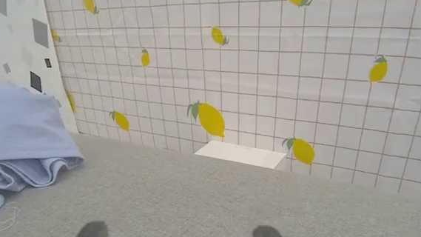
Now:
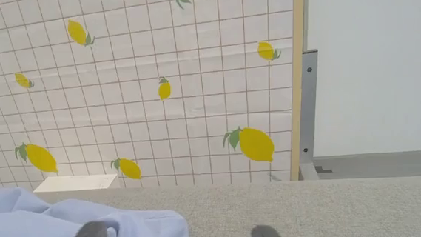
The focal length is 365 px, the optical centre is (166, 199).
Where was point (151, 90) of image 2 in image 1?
[361, 69]
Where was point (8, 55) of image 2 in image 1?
[210, 7]
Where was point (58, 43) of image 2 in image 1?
[269, 0]
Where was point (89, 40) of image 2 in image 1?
[305, 0]
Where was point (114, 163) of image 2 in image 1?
[287, 141]
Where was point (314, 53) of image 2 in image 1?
out of view
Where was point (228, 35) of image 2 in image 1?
out of view
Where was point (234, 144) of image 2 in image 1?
out of view
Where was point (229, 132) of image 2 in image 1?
out of view
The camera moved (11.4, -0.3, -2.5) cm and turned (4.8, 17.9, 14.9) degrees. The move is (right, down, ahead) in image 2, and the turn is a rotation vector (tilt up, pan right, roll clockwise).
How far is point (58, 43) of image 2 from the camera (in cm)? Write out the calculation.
Match in image 1: (269, 0)
Lens distortion: small
Without the rotation = (269, 0) rotated by (-4.8, -17.9, -14.9) degrees = (105, 37)
Parallax in x = 105 - 58 = 47 px
Pixels from centre = 105 - 166 = -61 px
Depth = (focal length * move right - pixels from centre * move ahead) / parallax = (365 * 11.4 - (-61) * (-2.5)) / 47 = (4161 - 152.5) / 47 = 4008.5 / 47 = 85.3 cm
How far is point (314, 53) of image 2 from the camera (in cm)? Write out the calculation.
Match in image 1: out of view, so can't triangulate
Estimated depth ~ 88.9 cm
